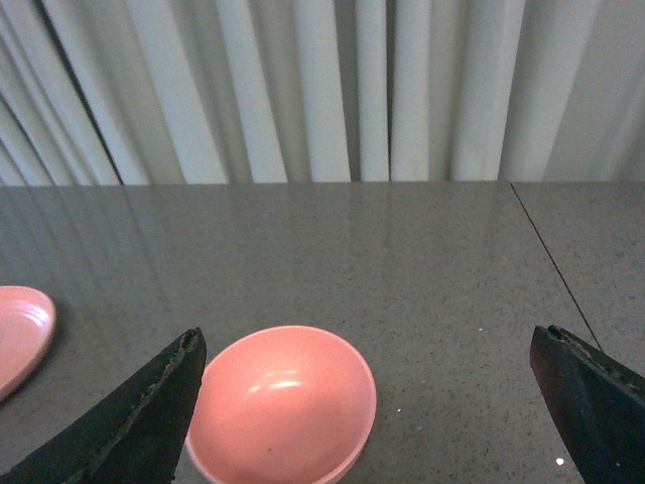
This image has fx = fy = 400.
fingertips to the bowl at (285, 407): 26.7 cm
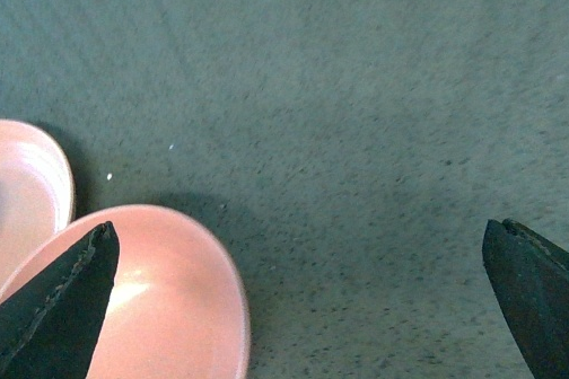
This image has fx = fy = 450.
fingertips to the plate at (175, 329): 18.7 cm
